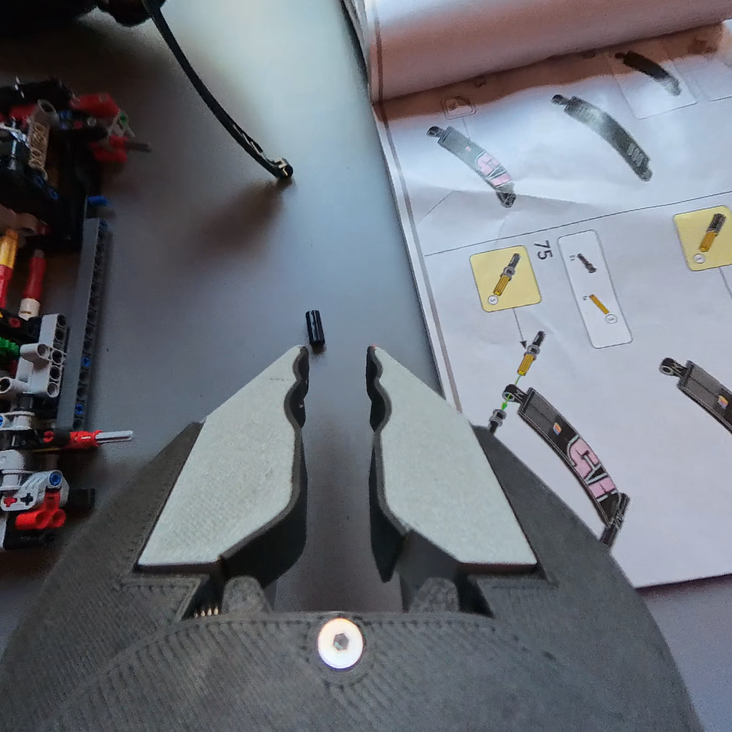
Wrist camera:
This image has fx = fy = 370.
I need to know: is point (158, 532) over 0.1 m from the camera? No.
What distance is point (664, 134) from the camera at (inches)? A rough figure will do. 8 in.
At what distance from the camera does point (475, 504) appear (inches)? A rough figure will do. 3 in.
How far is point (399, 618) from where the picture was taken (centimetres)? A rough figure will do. 5 cm.
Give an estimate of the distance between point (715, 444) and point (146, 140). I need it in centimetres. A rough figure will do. 33 cm.
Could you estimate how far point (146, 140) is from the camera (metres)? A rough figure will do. 0.23 m.
